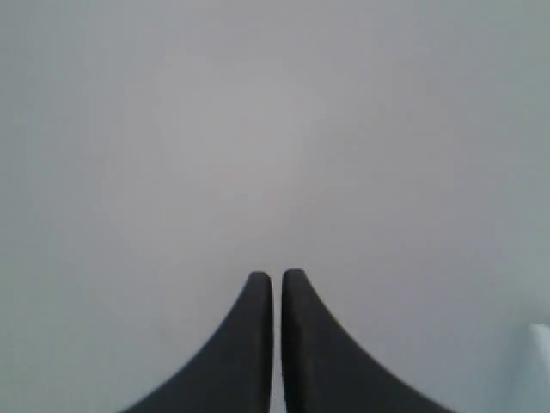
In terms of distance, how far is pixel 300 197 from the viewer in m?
0.612

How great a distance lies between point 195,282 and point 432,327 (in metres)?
0.355

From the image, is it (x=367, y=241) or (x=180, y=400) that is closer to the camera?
(x=180, y=400)

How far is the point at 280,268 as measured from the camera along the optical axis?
24.76 inches

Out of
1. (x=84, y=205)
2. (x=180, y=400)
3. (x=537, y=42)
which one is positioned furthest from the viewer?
(x=84, y=205)

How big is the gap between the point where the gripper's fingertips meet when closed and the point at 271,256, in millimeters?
515

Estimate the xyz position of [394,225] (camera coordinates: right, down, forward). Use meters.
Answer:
(0.169, 0.052, 0.596)

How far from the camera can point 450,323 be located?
0.607m

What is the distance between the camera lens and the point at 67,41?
24.49 inches

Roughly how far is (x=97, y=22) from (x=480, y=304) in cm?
67.1

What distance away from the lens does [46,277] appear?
2.284 ft

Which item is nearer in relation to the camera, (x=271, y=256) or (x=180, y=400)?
(x=180, y=400)

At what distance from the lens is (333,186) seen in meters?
0.603

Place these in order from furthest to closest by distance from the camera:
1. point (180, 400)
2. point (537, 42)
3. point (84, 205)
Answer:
point (84, 205)
point (537, 42)
point (180, 400)

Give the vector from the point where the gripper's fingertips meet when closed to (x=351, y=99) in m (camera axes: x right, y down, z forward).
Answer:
(0.104, -0.156, 0.460)

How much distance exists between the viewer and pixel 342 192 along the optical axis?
1.975ft

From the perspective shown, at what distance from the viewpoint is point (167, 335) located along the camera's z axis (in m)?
0.679

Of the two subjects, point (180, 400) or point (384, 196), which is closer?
point (180, 400)

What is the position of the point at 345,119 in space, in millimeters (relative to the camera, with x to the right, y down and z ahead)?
(98, -96, 585)

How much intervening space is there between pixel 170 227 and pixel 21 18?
375 mm

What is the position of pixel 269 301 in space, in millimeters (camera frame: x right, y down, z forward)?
(-1, 26, 97)

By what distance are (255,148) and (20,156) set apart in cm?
37.5

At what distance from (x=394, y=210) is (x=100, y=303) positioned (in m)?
0.483

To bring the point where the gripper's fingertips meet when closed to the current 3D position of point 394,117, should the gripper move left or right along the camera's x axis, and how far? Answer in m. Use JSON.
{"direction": "right", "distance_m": 0.161}

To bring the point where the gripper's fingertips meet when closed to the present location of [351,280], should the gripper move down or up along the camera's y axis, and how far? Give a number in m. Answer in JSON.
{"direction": "down", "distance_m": 0.098}

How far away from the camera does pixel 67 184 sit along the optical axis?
0.664 m

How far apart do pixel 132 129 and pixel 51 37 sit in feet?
0.576
